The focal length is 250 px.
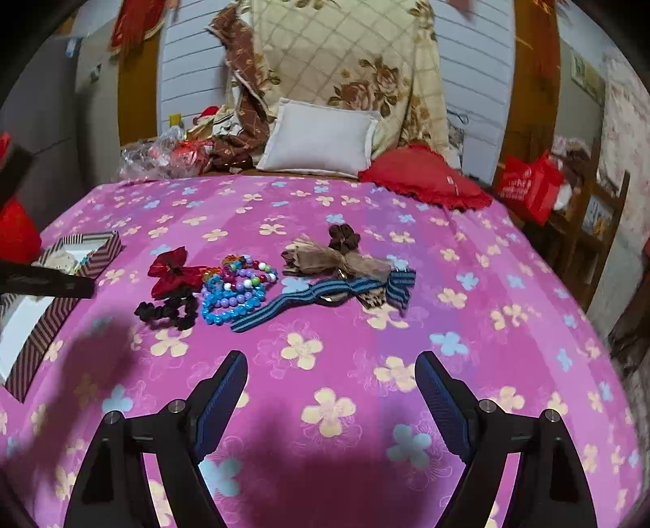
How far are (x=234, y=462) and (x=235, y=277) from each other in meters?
0.205

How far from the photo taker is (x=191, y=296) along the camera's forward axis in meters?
0.253

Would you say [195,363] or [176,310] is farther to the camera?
[176,310]

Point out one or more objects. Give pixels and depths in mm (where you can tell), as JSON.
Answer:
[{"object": "bead bracelets", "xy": [238, 291]}, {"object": "red bow", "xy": [173, 269], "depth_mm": 276}]

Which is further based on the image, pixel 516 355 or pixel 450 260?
pixel 450 260

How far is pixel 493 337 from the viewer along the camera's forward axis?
250 millimetres

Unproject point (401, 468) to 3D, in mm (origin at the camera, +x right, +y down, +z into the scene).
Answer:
(54, 133, 145)

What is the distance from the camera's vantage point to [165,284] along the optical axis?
0.846ft

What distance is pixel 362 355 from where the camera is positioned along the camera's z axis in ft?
0.746

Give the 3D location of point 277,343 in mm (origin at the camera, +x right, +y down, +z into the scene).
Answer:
(-47, 52, 230)

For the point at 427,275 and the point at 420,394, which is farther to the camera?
the point at 427,275

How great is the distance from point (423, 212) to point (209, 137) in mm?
907

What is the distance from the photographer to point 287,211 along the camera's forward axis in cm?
46.3

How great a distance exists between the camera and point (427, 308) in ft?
0.929

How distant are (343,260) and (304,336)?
0.107 metres

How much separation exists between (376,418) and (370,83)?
3.646ft

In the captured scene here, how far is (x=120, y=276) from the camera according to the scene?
27.9cm

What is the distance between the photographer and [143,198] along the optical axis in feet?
1.776
